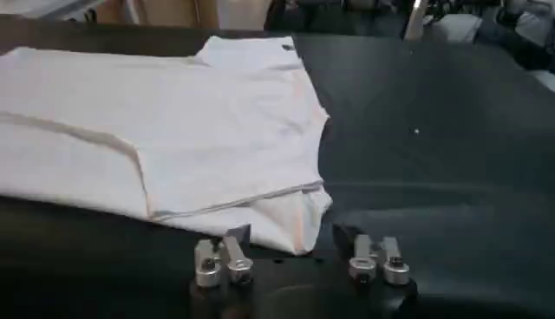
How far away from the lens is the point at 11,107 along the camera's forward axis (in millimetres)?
421

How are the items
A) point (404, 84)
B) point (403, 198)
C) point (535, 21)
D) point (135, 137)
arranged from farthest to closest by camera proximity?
point (535, 21) > point (404, 84) > point (135, 137) > point (403, 198)

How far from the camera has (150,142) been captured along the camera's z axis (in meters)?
0.361

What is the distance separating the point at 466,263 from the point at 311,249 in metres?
0.143

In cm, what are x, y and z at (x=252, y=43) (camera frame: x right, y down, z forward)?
(-5.8, -25.7, 60.5)

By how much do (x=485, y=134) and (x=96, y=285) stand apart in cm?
49.3

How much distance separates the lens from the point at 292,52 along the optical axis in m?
0.579

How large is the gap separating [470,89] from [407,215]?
331 millimetres

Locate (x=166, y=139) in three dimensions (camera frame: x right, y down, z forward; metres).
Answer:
(-0.147, -0.032, 0.368)

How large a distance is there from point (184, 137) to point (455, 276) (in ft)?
1.097

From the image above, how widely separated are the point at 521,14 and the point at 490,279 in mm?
1603

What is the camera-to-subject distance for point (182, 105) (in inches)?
16.89

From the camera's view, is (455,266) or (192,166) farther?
(192,166)

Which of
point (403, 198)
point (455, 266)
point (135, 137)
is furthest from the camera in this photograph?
point (135, 137)

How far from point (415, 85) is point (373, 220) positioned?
1.036 feet

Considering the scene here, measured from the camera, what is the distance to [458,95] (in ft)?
1.543

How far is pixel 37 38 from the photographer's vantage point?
0.627 metres

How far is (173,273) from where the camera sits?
0.244 meters

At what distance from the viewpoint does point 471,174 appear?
1.107ft

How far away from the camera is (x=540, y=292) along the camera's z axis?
23.9 centimetres

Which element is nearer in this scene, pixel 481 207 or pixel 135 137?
pixel 481 207

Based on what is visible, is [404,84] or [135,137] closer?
[135,137]

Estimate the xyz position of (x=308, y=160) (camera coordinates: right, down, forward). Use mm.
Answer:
(34, -3, 342)
